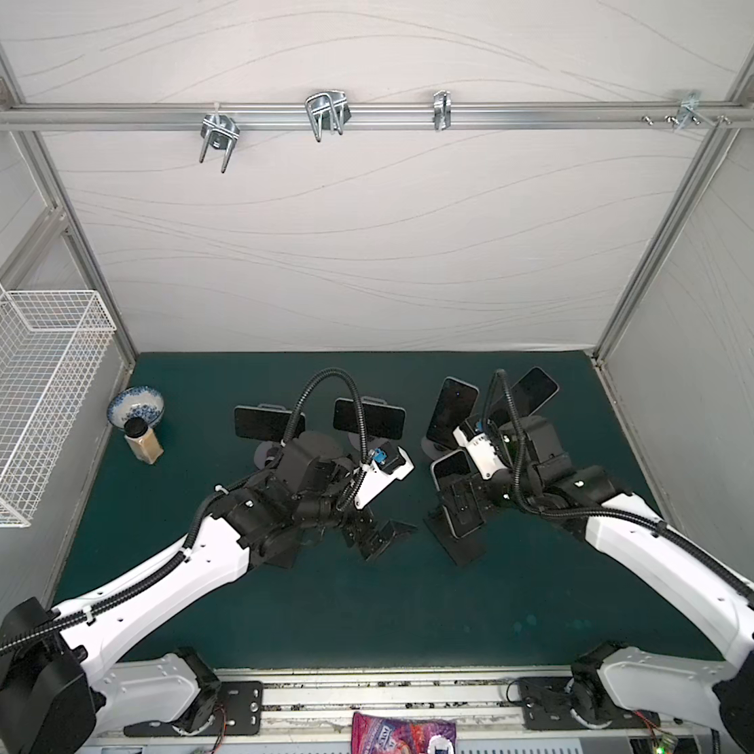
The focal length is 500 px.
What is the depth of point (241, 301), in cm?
113.7
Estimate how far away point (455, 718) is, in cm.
75.0
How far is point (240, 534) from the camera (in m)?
0.536
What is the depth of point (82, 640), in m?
0.418
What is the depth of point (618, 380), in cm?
124.1
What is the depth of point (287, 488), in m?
0.586
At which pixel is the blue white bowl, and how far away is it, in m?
(145, 402), 1.110 m
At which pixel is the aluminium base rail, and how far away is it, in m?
(223, 704), 0.750 m
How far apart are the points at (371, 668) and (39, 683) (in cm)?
53.6
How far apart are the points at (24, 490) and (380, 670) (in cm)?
58.6
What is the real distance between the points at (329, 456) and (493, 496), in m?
0.278
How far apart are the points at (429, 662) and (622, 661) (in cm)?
28.5
